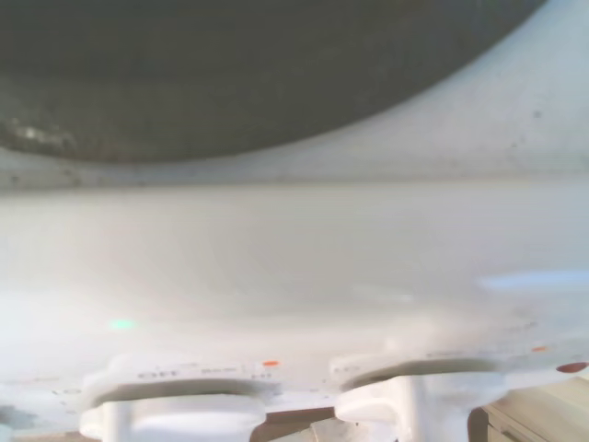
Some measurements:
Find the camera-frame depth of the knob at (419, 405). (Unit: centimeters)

Close to 14.0 cm.

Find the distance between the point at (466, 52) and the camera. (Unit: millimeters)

Its depth is about 109 mm.

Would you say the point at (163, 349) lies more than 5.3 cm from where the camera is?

Yep.

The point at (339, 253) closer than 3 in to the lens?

Nope.

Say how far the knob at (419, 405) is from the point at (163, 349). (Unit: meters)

Approximately 0.067 m.

